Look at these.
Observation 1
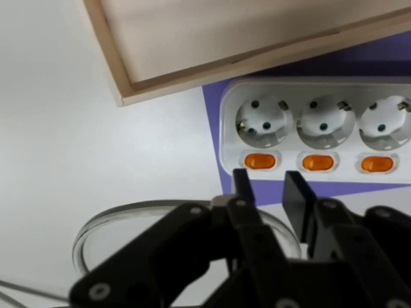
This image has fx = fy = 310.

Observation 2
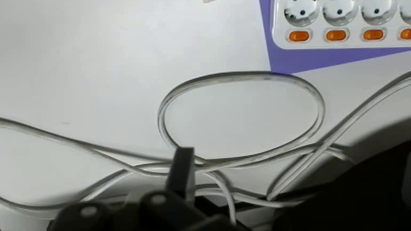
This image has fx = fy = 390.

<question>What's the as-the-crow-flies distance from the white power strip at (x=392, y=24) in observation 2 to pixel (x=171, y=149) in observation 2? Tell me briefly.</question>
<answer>Roughly 327 millimeters in a straight line.</answer>
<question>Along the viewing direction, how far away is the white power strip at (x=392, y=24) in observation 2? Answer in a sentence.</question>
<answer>The camera is 424 millimeters from the white power strip at (x=392, y=24) in observation 2.</answer>
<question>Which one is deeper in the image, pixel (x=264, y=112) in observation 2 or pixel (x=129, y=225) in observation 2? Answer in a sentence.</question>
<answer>It would be pixel (x=264, y=112) in observation 2.</answer>
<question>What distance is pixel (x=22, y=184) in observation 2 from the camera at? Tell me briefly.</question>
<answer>600 millimeters, roughly.</answer>
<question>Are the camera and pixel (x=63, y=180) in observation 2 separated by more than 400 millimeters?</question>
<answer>Yep</answer>
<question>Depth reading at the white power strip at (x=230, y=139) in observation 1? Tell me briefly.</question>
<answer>Maybe 227 millimeters.</answer>
